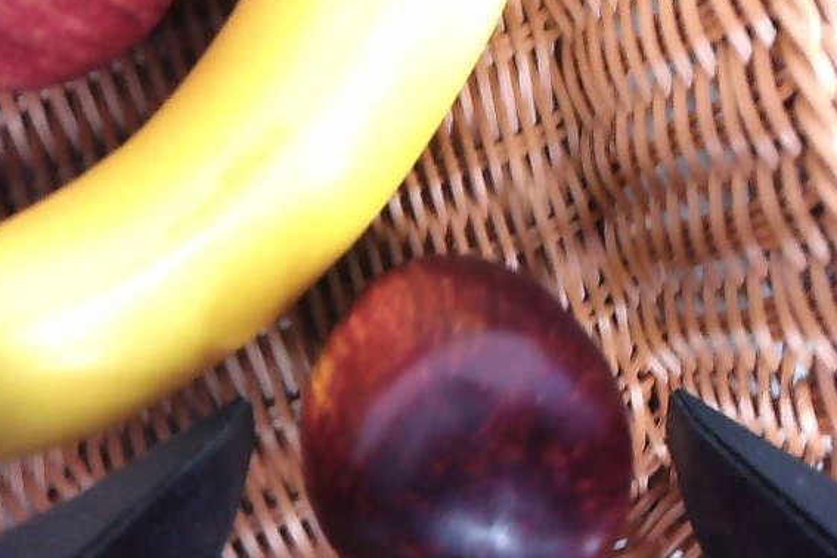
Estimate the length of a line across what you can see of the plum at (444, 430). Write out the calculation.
True size ≈ 5.6 cm
Edge pixels: (300, 430), (628, 430)
Size in pixels = 628 - 300 = 328 px
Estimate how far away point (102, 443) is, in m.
0.151
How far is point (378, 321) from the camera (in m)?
0.110
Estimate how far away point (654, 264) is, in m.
0.156
